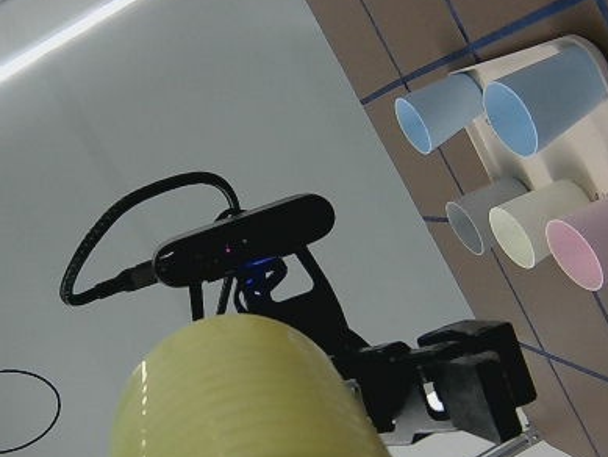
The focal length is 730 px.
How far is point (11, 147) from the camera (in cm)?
229.0
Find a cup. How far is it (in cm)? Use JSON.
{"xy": [533, 104], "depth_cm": 62.3}
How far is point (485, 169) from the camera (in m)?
0.952
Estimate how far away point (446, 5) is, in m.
0.834
